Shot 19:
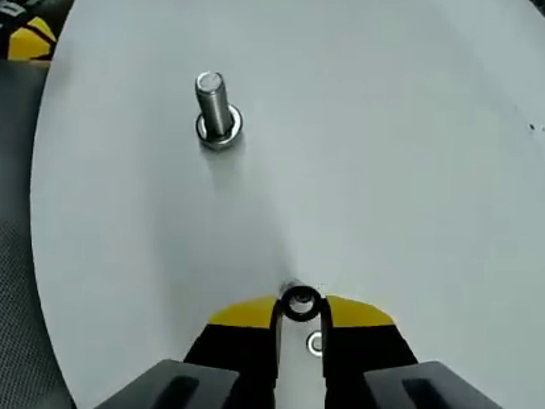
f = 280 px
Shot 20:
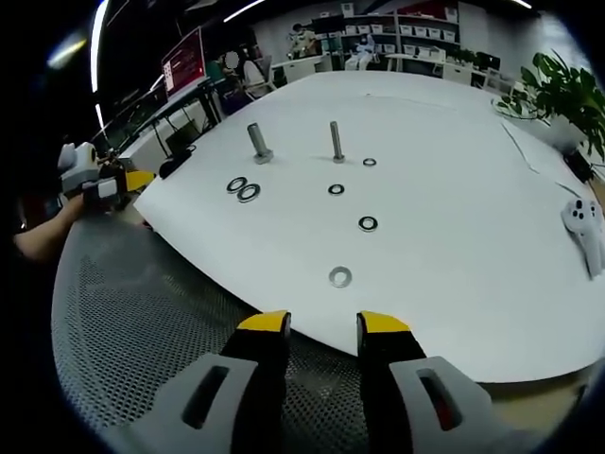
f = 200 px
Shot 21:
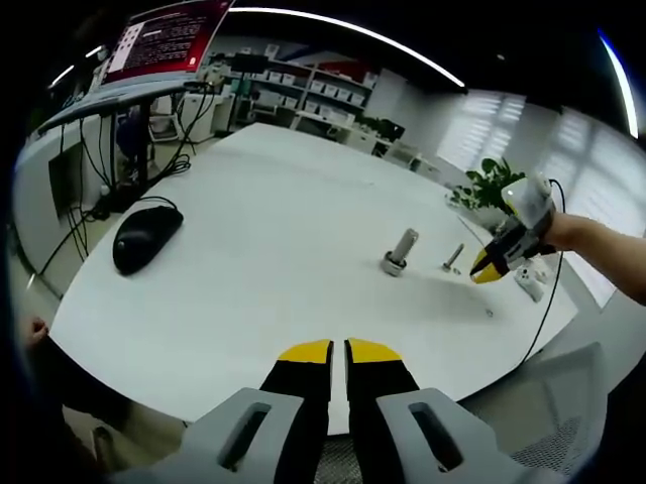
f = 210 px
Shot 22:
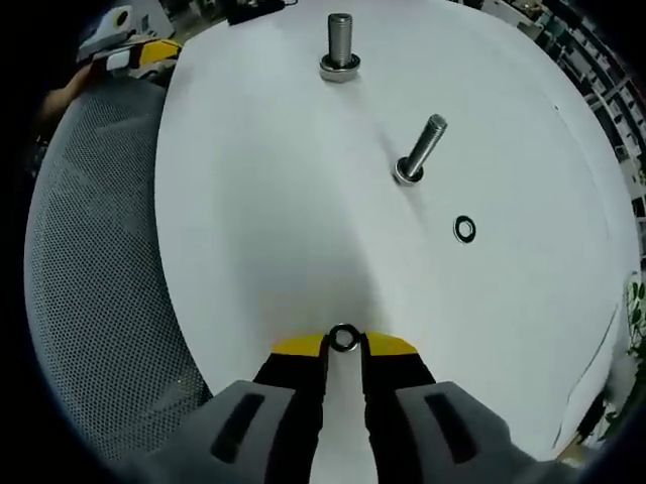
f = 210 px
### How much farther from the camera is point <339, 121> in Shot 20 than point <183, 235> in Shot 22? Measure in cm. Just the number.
22.5

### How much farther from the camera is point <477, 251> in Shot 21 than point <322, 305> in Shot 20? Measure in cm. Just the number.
36.5

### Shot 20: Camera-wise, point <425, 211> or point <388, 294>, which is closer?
point <388, 294>

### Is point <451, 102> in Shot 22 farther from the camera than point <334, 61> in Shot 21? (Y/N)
N.

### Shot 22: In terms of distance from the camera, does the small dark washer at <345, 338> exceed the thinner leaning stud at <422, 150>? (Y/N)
Y.

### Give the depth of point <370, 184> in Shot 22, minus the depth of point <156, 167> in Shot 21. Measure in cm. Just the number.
-139.1

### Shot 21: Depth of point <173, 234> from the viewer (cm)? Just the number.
20.7

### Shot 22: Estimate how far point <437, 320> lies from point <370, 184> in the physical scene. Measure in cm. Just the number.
10.1

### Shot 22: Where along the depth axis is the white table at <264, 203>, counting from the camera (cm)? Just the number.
13.6

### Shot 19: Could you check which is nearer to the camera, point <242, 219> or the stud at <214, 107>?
stud at <214, 107>

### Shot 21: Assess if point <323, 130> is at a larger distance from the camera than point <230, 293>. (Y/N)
Y.

